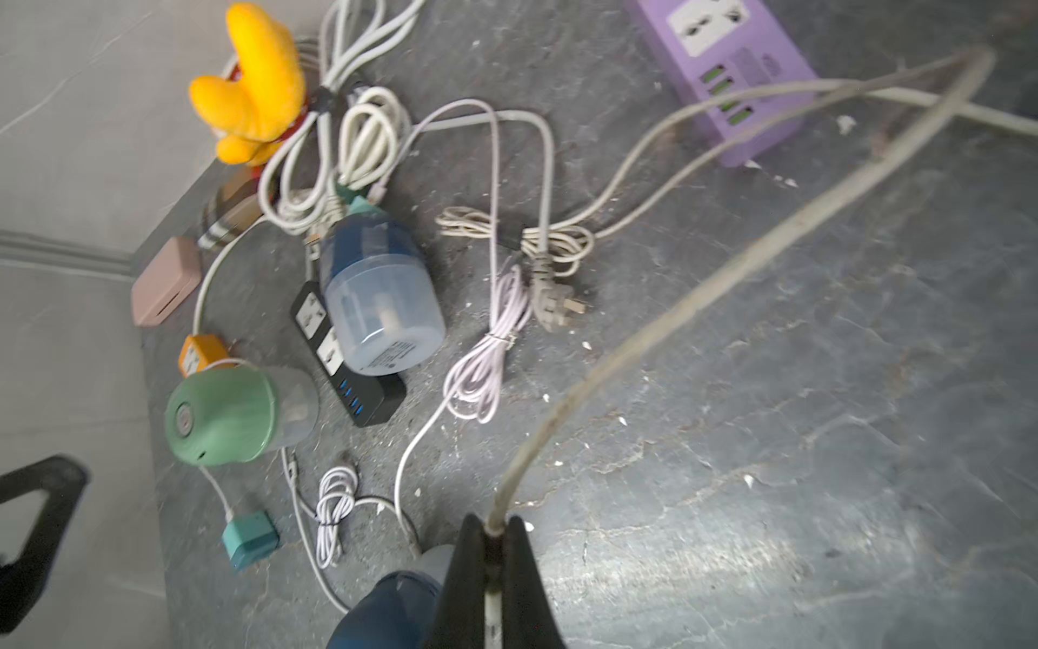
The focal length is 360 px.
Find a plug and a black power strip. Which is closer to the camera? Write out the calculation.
Plug: pixel (553, 296), depth ≈ 26.2 cm
Black power strip: pixel (373, 395), depth ≈ 33.4 cm
Comparison: 26.2 < 33.4
Answer: plug
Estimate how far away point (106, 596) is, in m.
0.54
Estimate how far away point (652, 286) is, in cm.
25.9
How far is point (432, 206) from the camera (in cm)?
35.1
